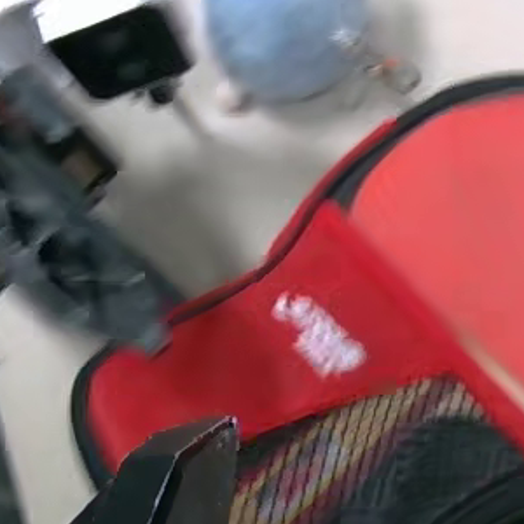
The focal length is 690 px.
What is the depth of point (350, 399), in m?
0.219
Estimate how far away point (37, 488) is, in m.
0.216
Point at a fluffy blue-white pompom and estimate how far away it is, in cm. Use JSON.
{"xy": [283, 7], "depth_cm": 26.5}
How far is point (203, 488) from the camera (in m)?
0.083
